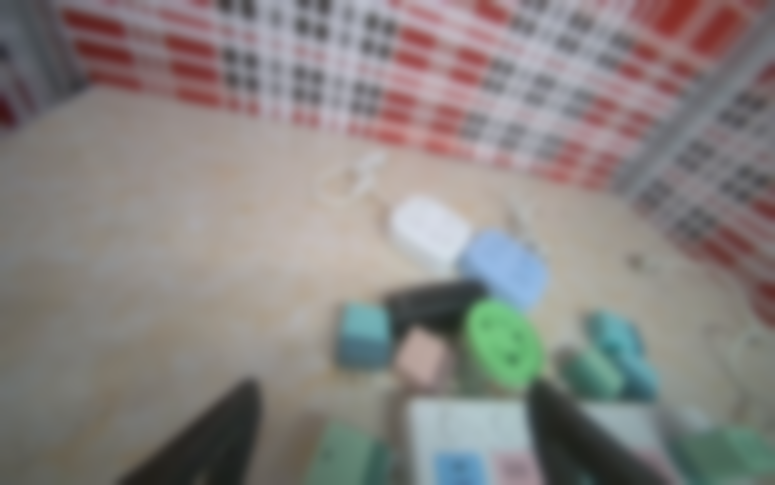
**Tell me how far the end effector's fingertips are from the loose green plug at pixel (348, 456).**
10.5 cm

